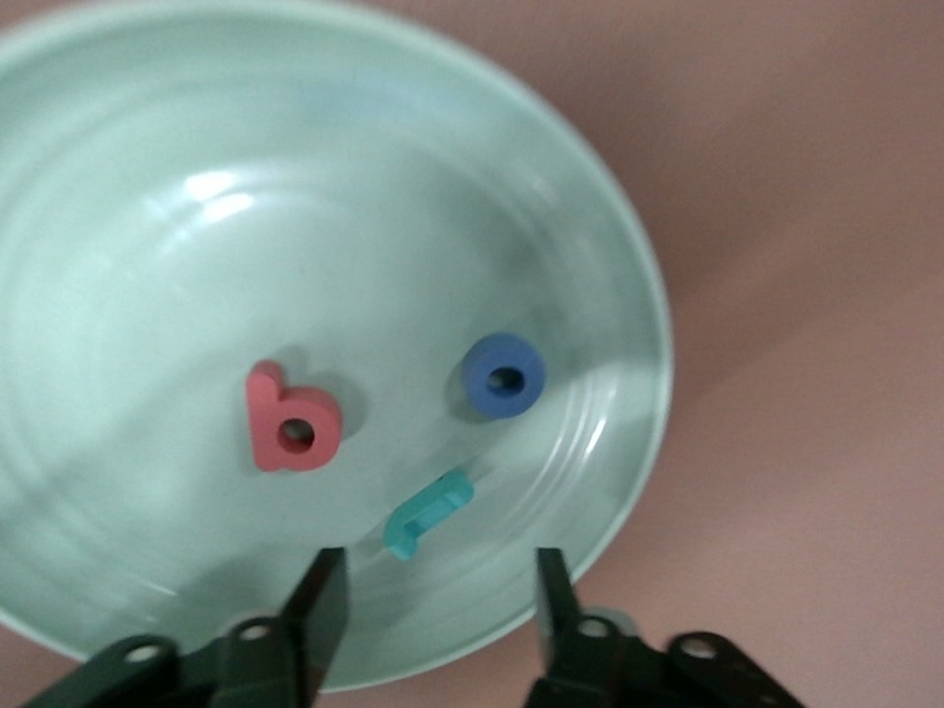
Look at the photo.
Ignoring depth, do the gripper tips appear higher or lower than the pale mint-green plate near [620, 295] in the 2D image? Lower
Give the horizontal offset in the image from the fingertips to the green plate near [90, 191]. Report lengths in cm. Left by 7.7 centimetres
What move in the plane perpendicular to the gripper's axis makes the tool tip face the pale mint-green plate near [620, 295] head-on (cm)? Right by 4.7 centimetres, up by 8.0 centimetres
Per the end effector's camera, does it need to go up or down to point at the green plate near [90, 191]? Up
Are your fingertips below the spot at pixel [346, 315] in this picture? Yes
